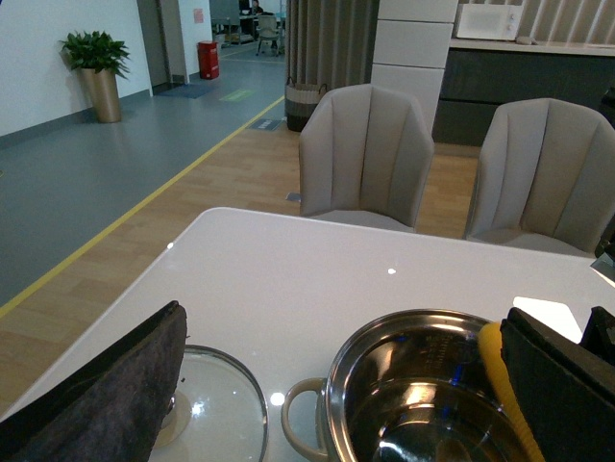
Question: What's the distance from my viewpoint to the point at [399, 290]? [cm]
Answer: Around 66.1 cm.

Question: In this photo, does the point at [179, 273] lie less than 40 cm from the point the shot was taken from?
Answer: No.

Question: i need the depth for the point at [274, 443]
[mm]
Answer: Around 421 mm.

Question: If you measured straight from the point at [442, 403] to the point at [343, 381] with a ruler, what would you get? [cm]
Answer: Around 13.3 cm.

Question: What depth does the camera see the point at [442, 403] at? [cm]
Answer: Around 39.7 cm.

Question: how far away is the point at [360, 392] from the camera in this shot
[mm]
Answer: Around 368 mm.

